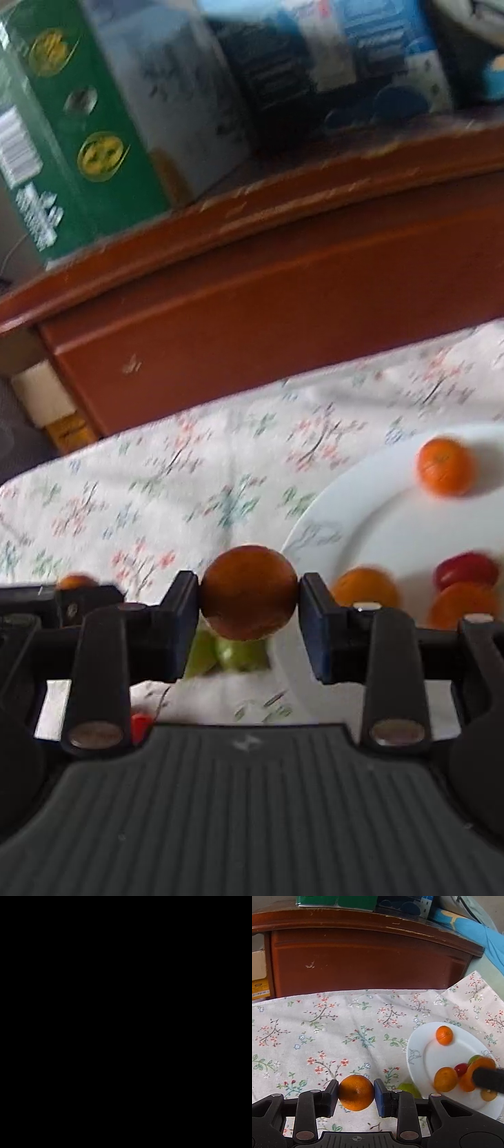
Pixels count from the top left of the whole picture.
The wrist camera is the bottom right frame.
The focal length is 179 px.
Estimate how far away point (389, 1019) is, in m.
0.31
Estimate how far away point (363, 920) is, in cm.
21.8
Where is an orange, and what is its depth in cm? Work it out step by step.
Pixel: (356, 1093)
Opposite edges: (356, 1074), (356, 1111)
Span in pixels = 1111 − 1074 = 37 px
Physical span ≈ 3.2 cm
Distance = focal length × physical span / span in pixels = 179 × 3.2 / 37 = 15.5 cm
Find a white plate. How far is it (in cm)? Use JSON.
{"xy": [414, 1066], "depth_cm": 23.5}
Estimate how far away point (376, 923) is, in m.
0.23
